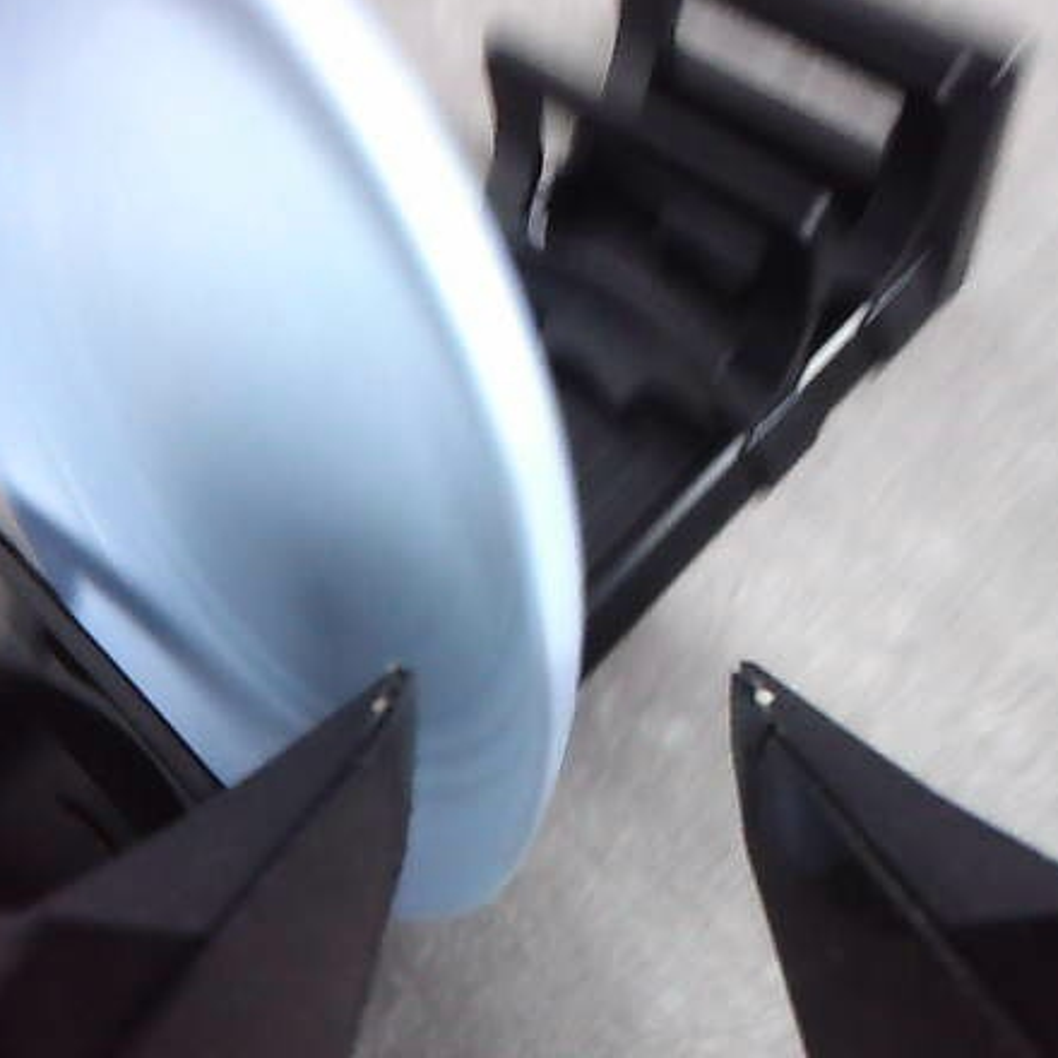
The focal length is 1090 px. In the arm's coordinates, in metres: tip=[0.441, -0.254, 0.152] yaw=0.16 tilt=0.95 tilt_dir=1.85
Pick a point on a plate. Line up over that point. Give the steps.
Plate: at (222, 299)
Going straight down, the gripper lands at: (675, 930)
Offset right in the image ≈ -0.071 m
Offset up in the image ≈ 0.093 m
Image right, in the arm's axes = (cos(yaw), sin(yaw)) = (cos(0.16), sin(0.16)) = (0.987, 0.159)
Image up, in the arm's axes = (-sin(yaw), cos(yaw)) = (-0.159, 0.987)
Move = offset right × image right + offset up × image up = -0.071 × (0.987, 0.159) + 0.093 × (-0.159, 0.987) = (-0.085, 0.081) m
Goal = tip + move = (0.441, -0.254) + (-0.085, 0.081) = (0.356, -0.173) m
Distance to move = √((-0.085)² + 0.081²) = 0.117 m
Lined up already (within 0.02 m)? 0.117 ≥ 0.02, so no
